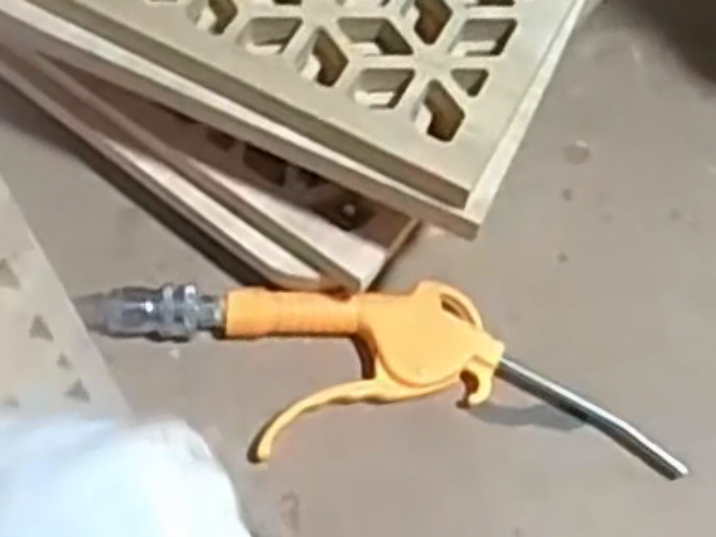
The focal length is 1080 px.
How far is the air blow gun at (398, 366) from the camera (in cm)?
51.1
